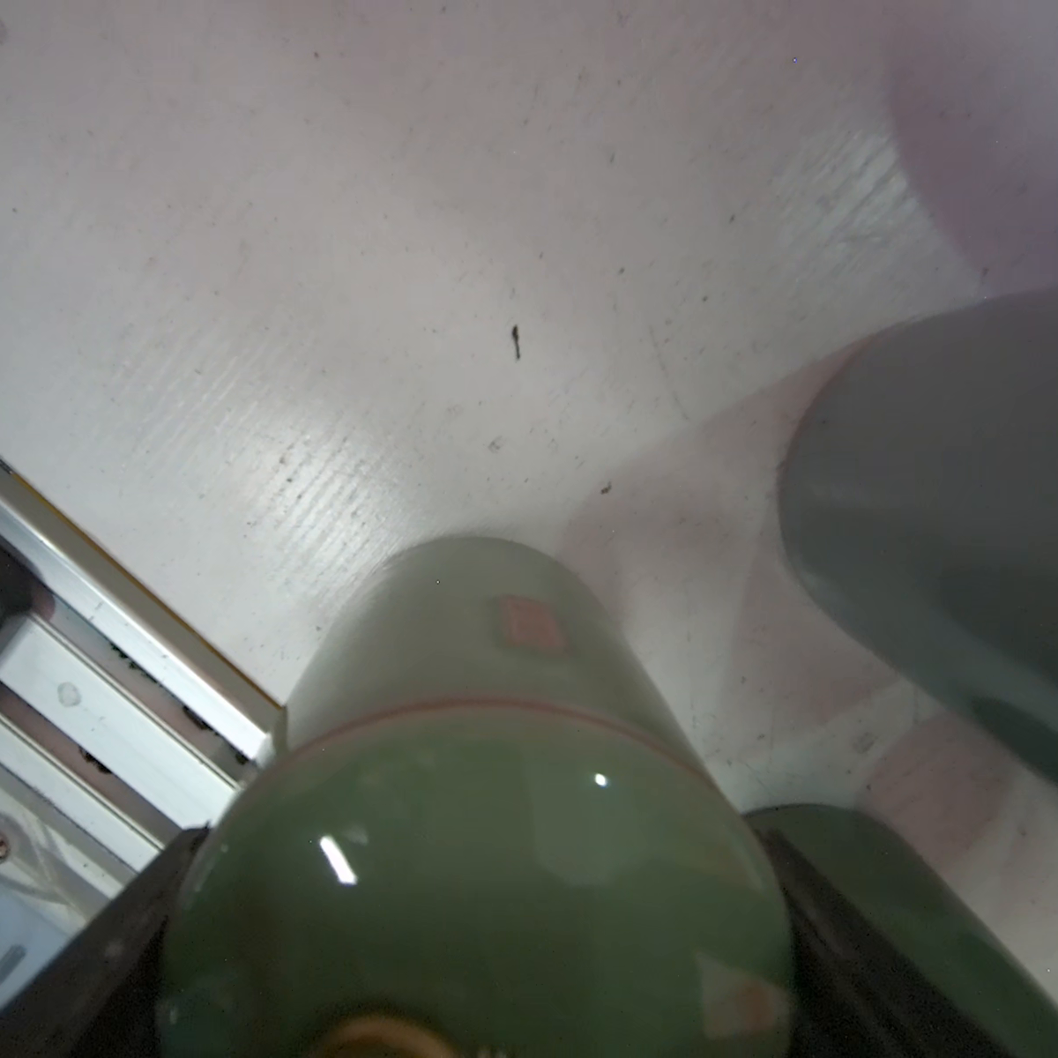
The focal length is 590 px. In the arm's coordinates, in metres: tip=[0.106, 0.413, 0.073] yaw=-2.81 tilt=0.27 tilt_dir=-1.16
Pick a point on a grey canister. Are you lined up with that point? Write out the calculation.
Grey canister: at (1046, 597)
Spot straight below the gripper: (501, 685)
Error right in the picture ≈ 0.064 m
Error up in the picture ≈ 0.048 m
Picture right, in the arm's axes = (cos(yaw), sin(yaw)) = (cos(-2.81), sin(-2.81)) = (-0.946, -0.326)
Picture up, in the arm's axes = (-sin(yaw), cos(yaw)) = (0.326, -0.946)
Move = error right * picture right + error up * picture up = 0.064 * (-0.946, -0.326) + 0.048 * (0.326, -0.946) = (-0.045, -0.066) m
New position = tip + move = (0.106, 0.413) + (-0.045, -0.066) = (0.061, 0.347) m
Distance to move = sqrt((-0.045)^2 + (-0.066)^2) = 0.080 m
Lined up (within 0.02 m)? 0.080 >= 0.02, so no
